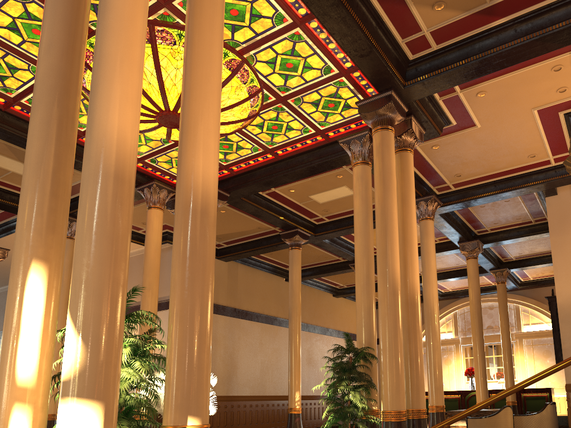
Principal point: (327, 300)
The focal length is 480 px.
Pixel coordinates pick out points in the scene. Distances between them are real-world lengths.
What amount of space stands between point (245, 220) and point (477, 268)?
7.29 meters

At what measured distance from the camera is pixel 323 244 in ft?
49.9

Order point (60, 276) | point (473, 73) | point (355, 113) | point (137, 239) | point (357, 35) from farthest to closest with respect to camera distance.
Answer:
point (137, 239)
point (355, 113)
point (473, 73)
point (357, 35)
point (60, 276)

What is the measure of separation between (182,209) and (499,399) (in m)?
3.29

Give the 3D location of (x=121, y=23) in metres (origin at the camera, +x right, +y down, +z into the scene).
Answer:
(-1.50, -2.02, 3.53)

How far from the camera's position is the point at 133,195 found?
3.46 metres

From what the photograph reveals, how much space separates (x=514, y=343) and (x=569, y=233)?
1182cm

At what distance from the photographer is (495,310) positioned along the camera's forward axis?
2306cm

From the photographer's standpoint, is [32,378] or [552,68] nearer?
[32,378]

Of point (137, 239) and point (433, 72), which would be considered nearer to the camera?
point (433, 72)

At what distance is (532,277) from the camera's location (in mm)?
21242

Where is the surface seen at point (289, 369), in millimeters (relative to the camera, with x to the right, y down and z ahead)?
(-915, 1893, 13209)

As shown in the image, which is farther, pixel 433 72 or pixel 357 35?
pixel 433 72

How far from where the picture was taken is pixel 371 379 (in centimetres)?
754

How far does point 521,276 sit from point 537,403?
5.53 metres

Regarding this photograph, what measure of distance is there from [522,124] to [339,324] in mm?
14793

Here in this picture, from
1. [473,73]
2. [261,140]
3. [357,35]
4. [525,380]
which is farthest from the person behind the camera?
[261,140]

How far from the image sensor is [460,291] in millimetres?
23391

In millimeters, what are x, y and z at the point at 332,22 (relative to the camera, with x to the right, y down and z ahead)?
(65, -3615, 6293)

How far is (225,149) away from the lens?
995cm

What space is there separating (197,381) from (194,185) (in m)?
1.61

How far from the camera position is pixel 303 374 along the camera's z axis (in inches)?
791

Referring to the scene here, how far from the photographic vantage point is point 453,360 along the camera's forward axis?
23.7 meters
